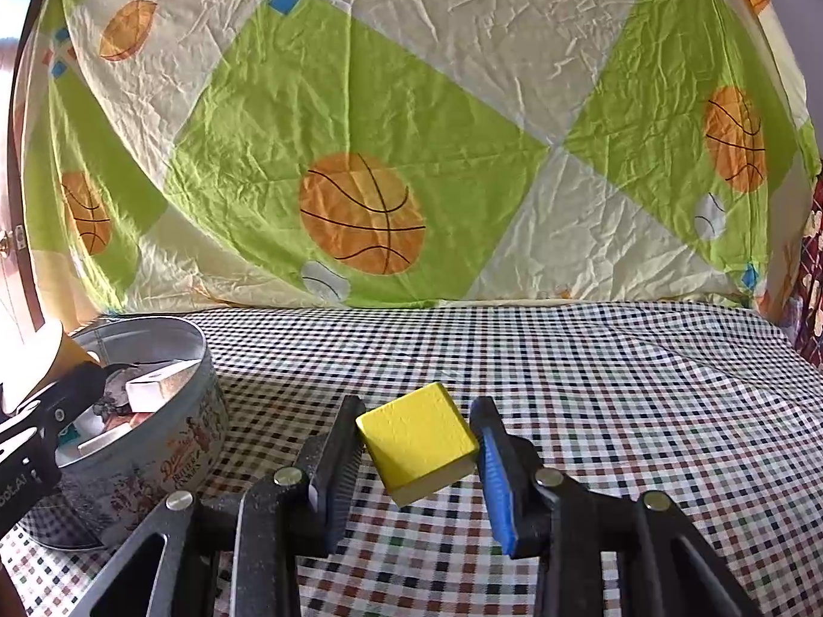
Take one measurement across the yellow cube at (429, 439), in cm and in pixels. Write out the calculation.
Actual size: about 2.8 cm
Endpoints: (375, 464), (466, 423)
Size in pixels = sqrt((466 - 375)^2 + (464 - 423)^2) = 100 px
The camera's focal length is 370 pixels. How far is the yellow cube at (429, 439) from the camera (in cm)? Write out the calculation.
Depth = focal length * actual size / size in pixels = 370 * 2.8 / 100 = 10.4 cm
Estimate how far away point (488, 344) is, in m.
0.389
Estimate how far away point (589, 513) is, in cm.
6.0
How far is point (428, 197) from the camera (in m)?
0.423
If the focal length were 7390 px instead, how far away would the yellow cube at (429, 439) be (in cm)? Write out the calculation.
Depth = focal length * actual size / size in pixels = 7390 * 2.8 / 100 = 206.9 cm
